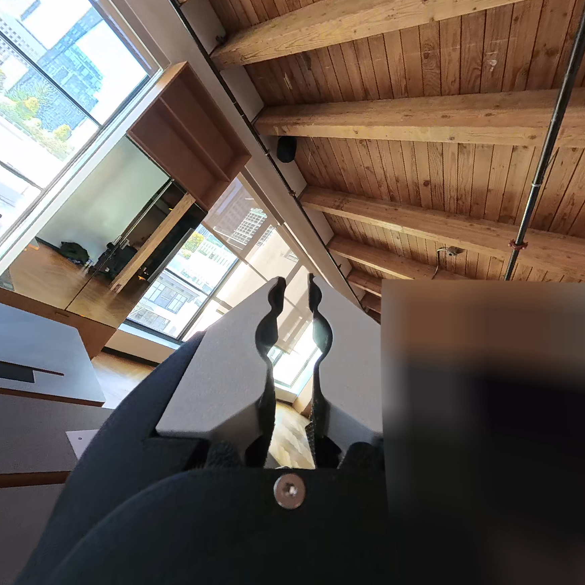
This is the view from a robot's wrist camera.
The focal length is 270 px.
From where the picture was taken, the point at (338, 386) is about 0.07m away.
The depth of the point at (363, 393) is 0.07m.
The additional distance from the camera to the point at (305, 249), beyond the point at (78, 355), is 3.36m.
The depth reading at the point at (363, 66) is 2.21m.
